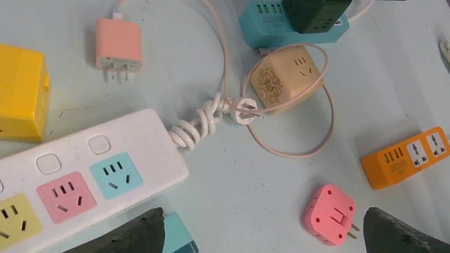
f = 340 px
Query: Scanning the photo from the right edge inward, does the white power strip at (16, 203) show up earlier than the beige cube socket?
Result: no
Query: If the white power strip at (16, 203) were removed, would the number of items to the left of the gripper, from the camera's view, go down?
Result: yes
Query: Moving straight at a fixed speed, which of the white power strip at (16, 203) or the teal power strip at (268, 31) would take the camera more seconds to touch?
Result: the teal power strip
Query: Does a band rising from the image's bottom edge touch the beige cube socket before it touches the white power strip at (16, 203)?
Result: no
Query: Sorting items by how far they are from the camera, farthest first, does the white power strip at (16, 203) come after the beige cube socket?
Result: yes
